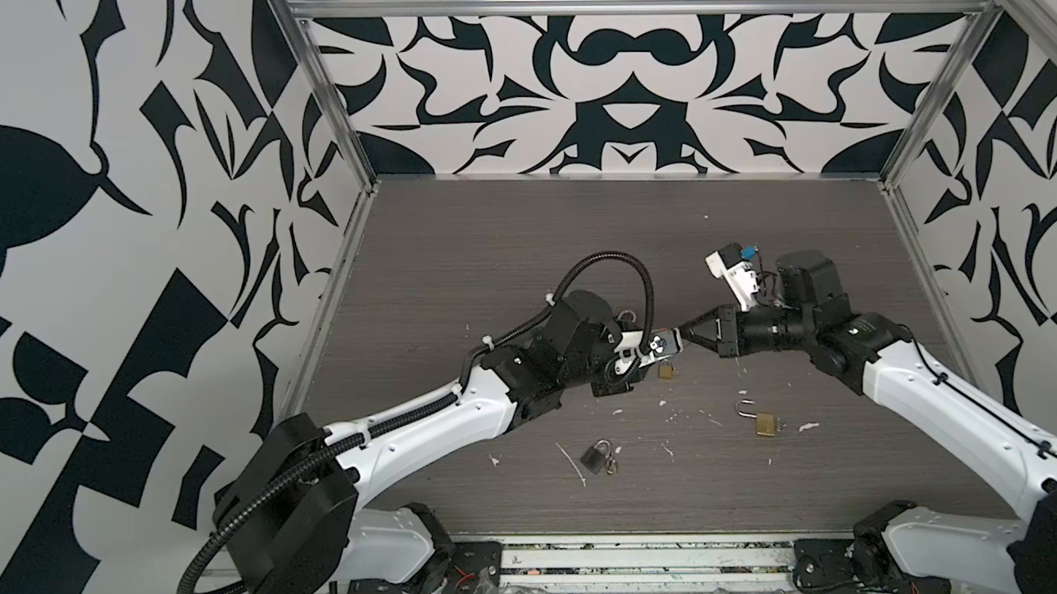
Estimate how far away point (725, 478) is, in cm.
84.2
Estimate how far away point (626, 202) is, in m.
1.252
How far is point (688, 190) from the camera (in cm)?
125.2
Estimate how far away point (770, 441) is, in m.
0.875
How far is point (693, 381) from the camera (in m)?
0.939
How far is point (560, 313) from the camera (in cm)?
61.9
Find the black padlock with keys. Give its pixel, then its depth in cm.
(599, 458), 85.0 cm
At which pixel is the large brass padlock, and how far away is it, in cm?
(765, 423), 88.2 cm
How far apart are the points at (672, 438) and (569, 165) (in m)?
0.652
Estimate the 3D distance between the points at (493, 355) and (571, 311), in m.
0.098
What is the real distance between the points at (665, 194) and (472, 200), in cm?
43.9
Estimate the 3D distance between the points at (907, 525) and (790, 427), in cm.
25.9
